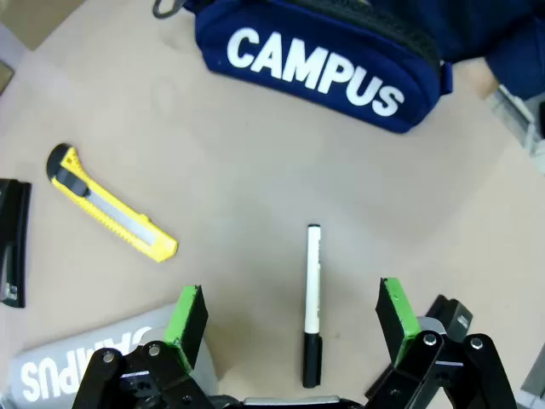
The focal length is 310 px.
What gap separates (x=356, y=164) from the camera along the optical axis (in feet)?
0.847

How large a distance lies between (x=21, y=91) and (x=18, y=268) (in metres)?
0.180

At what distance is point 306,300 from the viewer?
0.777 feet

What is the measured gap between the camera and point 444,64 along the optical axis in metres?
0.204

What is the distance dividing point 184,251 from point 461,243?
257 mm

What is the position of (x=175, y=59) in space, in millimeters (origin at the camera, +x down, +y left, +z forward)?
(-138, 88, 250)

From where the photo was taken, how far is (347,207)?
0.832ft

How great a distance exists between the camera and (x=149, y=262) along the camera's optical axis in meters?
0.232

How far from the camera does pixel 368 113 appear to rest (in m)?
0.252

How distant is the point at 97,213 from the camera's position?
22.5 cm

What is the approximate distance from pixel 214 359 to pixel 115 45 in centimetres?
30.1

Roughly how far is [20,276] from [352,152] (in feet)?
1.051

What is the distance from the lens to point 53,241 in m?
0.223

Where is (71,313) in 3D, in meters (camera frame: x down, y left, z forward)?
(0.089, 0.174, 0.219)

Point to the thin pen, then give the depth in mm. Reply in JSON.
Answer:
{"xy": [312, 281], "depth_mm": 238}
